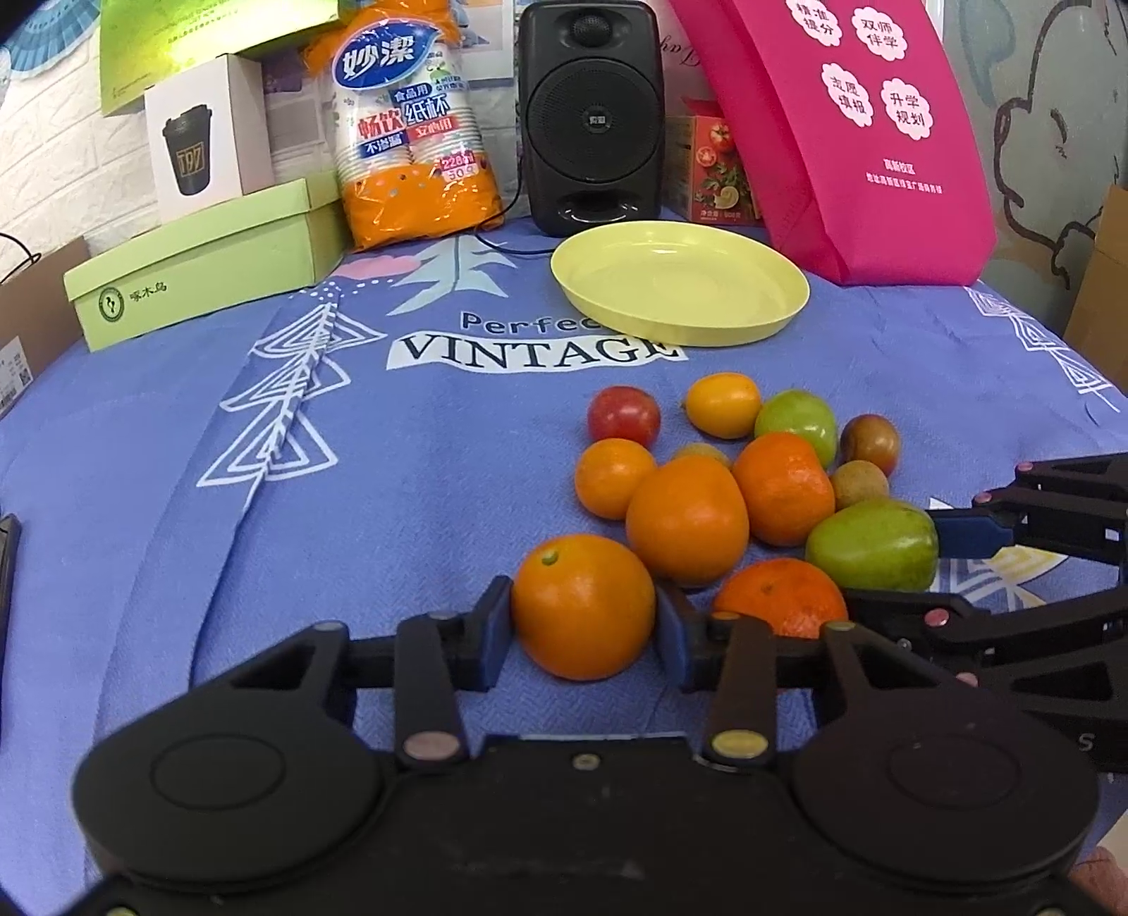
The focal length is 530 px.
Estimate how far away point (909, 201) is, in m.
0.429
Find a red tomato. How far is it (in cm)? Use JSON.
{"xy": [620, 411], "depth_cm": 24.2}
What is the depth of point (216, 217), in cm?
35.4
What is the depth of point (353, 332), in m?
0.361
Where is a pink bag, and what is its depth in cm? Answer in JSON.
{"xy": [840, 100], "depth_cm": 39.2}
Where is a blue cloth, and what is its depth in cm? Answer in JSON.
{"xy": [362, 447], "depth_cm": 25.6}
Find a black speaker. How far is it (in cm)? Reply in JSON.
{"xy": [589, 62], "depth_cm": 38.8}
